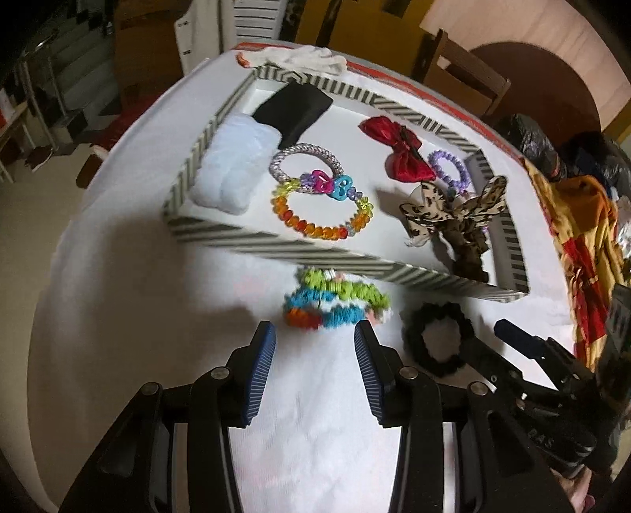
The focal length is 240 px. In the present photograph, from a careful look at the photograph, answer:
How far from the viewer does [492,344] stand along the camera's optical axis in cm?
19.0

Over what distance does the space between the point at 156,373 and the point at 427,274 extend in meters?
0.19

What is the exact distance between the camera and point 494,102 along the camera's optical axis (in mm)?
628

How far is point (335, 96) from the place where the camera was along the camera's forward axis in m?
0.25

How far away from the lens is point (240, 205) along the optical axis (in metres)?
0.15

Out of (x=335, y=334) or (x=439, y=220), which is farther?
(x=439, y=220)

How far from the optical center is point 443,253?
0.21 metres

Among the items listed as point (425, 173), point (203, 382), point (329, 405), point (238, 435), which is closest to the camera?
point (203, 382)

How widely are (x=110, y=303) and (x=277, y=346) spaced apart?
0.12 metres

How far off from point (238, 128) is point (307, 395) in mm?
192

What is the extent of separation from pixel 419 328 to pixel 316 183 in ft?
0.45

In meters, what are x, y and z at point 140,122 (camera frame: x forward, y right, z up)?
(0.196, -0.211, 0.172)

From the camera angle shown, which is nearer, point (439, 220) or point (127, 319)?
point (127, 319)

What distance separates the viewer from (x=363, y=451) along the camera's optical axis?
12.9 centimetres

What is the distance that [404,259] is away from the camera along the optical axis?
0.19 metres

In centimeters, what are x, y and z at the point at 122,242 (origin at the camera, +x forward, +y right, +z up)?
(13.9, -14.7, 1.7)

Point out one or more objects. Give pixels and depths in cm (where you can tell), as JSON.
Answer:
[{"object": "white tablecloth", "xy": [118, 296], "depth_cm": 12.5}, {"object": "white folded cloth", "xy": [233, 173], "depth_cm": 14.7}, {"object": "multicoloured woven bracelet", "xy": [335, 299]}, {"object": "red bow", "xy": [398, 150], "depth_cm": 24.4}, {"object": "beaded bracelet", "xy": [322, 213]}, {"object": "striped tray", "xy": [275, 252], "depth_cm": 15.1}]

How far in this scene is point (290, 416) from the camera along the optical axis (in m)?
0.13
